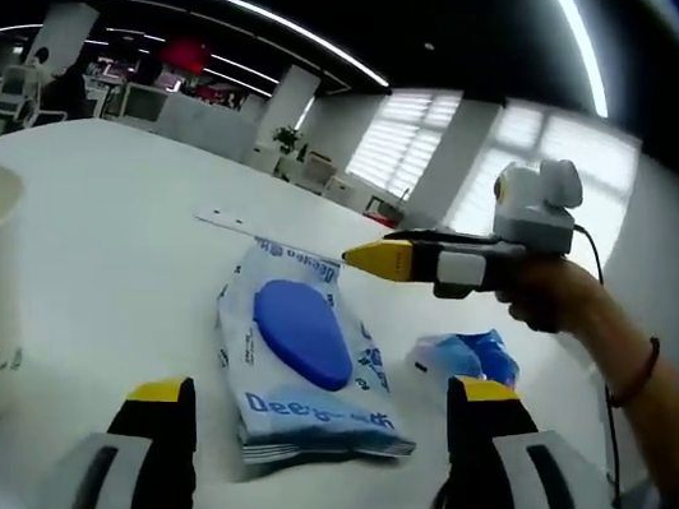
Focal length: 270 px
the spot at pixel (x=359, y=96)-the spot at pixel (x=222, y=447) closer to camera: the spot at pixel (x=222, y=447)
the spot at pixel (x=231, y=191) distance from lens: 47.3 cm
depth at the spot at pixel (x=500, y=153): 236.4 cm
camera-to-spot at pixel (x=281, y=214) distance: 49.8 cm
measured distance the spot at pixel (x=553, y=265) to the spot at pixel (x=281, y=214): 44.3 cm
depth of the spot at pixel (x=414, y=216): 247.6 cm
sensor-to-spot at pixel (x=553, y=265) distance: 15.8 cm
